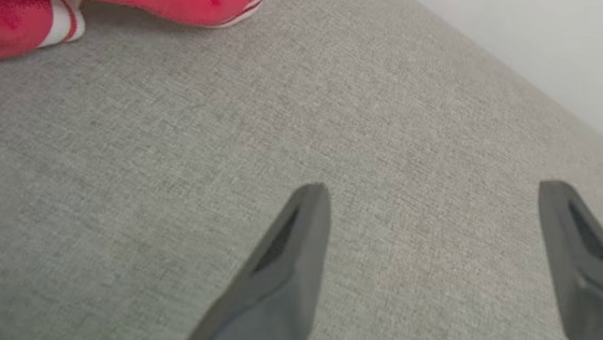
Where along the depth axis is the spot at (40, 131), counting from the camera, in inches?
8.3 inches

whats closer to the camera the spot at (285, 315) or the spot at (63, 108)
the spot at (285, 315)

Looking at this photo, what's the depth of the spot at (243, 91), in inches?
10.0 inches

